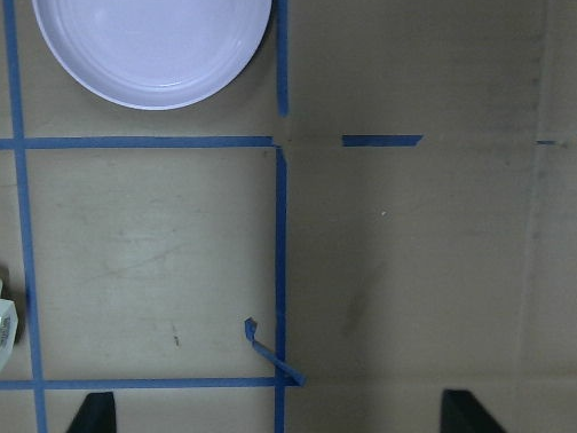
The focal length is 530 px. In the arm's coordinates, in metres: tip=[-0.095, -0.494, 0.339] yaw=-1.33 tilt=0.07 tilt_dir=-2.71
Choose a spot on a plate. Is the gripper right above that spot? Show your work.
Plate: pixel (151, 15)
Where the gripper would land: (248, 203)
Gap right in the picture ≈ -0.083 m
Gap up in the picture ≈ 0.169 m
Picture right, in the arm's axes = (cos(yaw), sin(yaw)) = (cos(-1.33), sin(-1.33)) = (0.238, -0.971)
Picture up, in the arm's axes = (-sin(yaw), cos(yaw)) = (0.971, 0.238)
Move = gap right · picture right + gap up · picture up = -0.083 · (0.238, -0.971) + 0.169 · (0.971, 0.238) = (0.144, 0.121) m
Target = tip + move = (-0.095, -0.494) + (0.144, 0.121) = (0.049, -0.373) m
Distance to move = √(0.144² + 0.121²) = 0.188 m
Lined up (within 0.02 m)? 0.188 ≥ 0.02, so no
